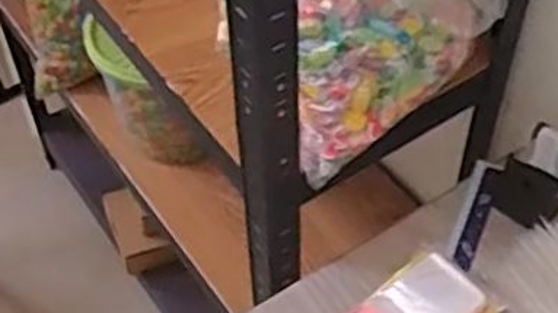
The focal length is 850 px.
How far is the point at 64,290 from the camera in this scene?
5.466 feet

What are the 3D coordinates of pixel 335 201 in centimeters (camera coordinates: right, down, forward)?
(7.8, 6.2, 117.1)

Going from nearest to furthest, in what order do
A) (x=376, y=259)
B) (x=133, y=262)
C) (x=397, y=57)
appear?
(x=397, y=57) < (x=376, y=259) < (x=133, y=262)

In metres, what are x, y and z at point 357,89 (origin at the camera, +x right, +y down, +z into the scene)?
(0.067, -0.057, 0.719)

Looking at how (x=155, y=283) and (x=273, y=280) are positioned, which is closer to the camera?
(x=273, y=280)

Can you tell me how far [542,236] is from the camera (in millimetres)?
720

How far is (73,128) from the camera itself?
5.686 feet

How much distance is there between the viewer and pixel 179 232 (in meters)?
1.231

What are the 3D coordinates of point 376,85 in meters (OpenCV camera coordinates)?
(0.082, -0.060, 0.716)

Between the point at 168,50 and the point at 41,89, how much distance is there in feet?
1.611

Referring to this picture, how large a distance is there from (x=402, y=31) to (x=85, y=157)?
1.128 metres

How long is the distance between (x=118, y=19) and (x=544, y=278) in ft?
1.607

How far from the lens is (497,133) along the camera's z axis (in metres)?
0.854

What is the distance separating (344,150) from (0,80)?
1.354m

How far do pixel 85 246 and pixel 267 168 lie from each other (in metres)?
1.033

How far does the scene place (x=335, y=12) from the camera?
717mm

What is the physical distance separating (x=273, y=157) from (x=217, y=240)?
0.521 metres

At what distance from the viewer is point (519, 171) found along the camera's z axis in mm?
812

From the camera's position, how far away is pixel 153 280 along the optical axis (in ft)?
4.936

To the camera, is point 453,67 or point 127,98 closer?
point 453,67

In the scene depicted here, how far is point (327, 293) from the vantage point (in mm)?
776

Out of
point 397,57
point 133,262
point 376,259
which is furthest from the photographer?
point 133,262

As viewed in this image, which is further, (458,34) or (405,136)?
(405,136)
